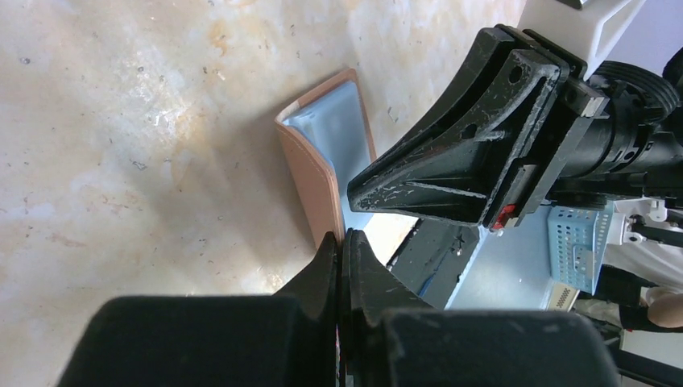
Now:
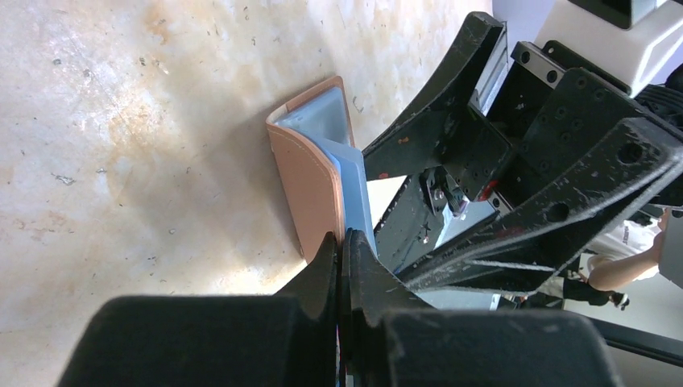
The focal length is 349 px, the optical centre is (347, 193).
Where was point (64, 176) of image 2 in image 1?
[138, 162]
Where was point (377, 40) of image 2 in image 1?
[413, 56]
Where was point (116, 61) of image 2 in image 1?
[184, 69]
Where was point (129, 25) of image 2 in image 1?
[196, 40]
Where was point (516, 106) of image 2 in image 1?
hidden
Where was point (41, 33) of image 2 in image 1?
[131, 46]
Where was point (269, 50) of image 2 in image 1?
[311, 62]
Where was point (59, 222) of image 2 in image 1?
[132, 201]
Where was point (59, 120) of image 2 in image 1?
[138, 116]
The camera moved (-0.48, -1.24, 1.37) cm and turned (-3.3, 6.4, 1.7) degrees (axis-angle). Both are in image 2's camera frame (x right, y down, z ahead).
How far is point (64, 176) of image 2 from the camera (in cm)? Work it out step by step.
Match in image 1: (138, 162)
Lens distortion: small
With the camera's turn undone = (138, 162) rotated by (3.3, -6.4, -1.7) degrees = (78, 146)
Shift in y = 146 - 176 = -30 px
Pixels from centre = 146 - 193 = -47 px
Depth = (focal length · move down - pixels from centre · move ahead) / shift = (349 · (-1.24) - (-47) · 1.37) / (-30) = (-432.76 - (-64.39)) / (-30) = -368.37 / (-30) = 12.3 cm
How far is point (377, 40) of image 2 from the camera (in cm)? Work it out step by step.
Match in image 1: (413, 56)
Lens distortion: small
With the camera's turn undone = (413, 56) rotated by (3.3, -6.4, -1.7) degrees = (370, 33)
Shift in x = 370 - 377 = -7 px, too small to triangulate
Estimated depth ≈ 28.0 cm
